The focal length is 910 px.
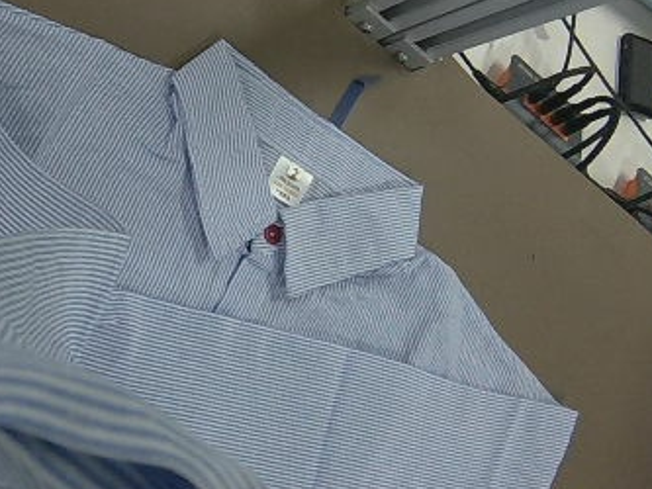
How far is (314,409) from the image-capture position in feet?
1.80

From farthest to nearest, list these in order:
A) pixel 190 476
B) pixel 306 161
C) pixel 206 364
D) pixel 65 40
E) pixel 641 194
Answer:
pixel 641 194
pixel 306 161
pixel 206 364
pixel 65 40
pixel 190 476

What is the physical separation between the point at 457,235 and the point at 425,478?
0.520 feet

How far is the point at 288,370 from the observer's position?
540 millimetres

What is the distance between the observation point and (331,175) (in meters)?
0.57

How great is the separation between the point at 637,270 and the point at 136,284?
1.337 feet

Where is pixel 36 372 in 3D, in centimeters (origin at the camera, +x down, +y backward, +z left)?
(2.7, -18.5, 6.0)

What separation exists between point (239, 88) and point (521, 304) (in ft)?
0.85

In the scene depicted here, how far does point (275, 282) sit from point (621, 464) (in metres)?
0.32

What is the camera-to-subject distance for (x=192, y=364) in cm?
50.5

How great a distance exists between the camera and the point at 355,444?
56.3cm

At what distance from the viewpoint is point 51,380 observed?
185mm

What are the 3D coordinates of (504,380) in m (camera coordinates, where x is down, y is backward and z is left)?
(0.091, -0.639, -0.119)

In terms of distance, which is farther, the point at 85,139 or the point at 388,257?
the point at 388,257

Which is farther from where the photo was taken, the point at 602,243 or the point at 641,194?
the point at 641,194

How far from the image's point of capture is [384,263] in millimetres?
578

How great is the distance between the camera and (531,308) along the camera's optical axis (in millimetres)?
659

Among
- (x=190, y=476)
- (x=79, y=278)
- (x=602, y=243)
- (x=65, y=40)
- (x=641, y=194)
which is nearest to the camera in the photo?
(x=190, y=476)

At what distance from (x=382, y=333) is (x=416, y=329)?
26mm

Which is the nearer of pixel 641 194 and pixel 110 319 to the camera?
pixel 110 319

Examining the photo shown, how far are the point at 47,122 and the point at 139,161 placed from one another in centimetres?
5.6

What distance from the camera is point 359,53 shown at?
22.99 inches

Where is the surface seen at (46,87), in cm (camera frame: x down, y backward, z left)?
(-8.3, -46.6, 14.7)
